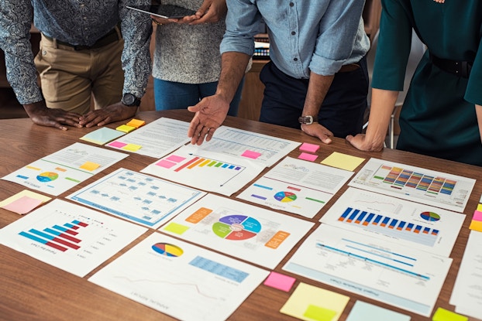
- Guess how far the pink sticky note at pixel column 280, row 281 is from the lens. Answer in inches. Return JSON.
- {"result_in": 68.1}
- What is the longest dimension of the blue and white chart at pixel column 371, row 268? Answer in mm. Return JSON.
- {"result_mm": 296}
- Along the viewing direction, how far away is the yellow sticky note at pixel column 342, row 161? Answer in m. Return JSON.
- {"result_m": 2.234}
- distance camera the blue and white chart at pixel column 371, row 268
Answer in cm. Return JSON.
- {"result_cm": 176.6}
